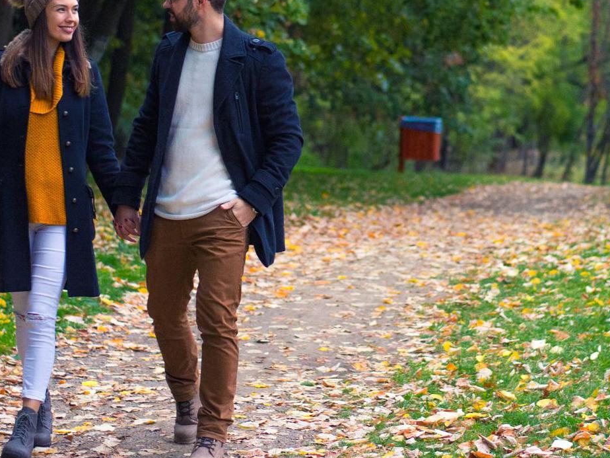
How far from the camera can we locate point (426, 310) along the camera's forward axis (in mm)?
9082

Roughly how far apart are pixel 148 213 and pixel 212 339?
24.5 inches

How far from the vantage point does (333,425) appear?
573cm

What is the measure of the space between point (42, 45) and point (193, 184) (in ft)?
3.10

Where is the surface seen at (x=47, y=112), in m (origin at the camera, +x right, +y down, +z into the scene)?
(-1.15, -0.52, 4.85)

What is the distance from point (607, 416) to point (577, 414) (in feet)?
0.49

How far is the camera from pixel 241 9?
46.6 ft

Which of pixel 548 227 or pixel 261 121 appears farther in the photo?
pixel 548 227

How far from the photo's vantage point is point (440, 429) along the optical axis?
18.0 ft

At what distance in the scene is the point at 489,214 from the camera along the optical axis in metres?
17.9

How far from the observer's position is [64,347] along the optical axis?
7307mm

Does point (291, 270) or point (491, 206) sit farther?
point (491, 206)

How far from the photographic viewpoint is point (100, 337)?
305 inches

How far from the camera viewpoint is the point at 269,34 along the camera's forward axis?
15071 millimetres

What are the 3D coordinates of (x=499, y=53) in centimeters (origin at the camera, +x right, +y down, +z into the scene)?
(642, -581, 3709)

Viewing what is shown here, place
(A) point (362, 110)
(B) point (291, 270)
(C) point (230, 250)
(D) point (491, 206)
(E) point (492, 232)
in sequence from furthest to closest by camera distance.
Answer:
(A) point (362, 110)
(D) point (491, 206)
(E) point (492, 232)
(B) point (291, 270)
(C) point (230, 250)

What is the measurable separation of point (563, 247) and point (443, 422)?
690 centimetres

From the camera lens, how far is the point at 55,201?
4864 millimetres

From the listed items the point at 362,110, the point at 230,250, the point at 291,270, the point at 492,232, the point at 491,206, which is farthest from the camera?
the point at 362,110

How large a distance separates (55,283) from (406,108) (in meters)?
24.7

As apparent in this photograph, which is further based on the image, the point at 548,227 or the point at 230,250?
the point at 548,227

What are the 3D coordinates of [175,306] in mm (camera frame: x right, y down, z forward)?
(-579, 348, 4933)

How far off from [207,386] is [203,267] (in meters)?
0.53
